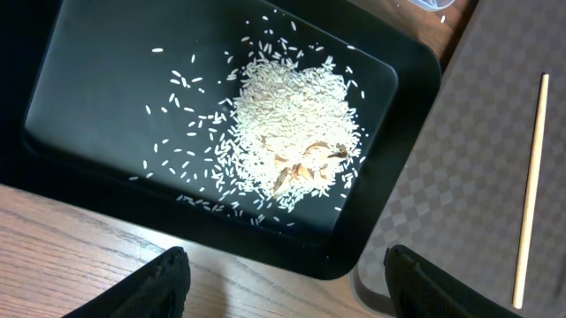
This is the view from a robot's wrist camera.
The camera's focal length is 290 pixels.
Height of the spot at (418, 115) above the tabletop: 2.6 cm.
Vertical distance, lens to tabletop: 22.6 cm.
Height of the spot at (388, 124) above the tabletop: 0.0 cm.
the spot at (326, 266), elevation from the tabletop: 2.8 cm.
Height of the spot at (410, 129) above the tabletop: 2.3 cm.
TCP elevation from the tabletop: 14.1 cm.
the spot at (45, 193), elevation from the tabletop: 3.8 cm.
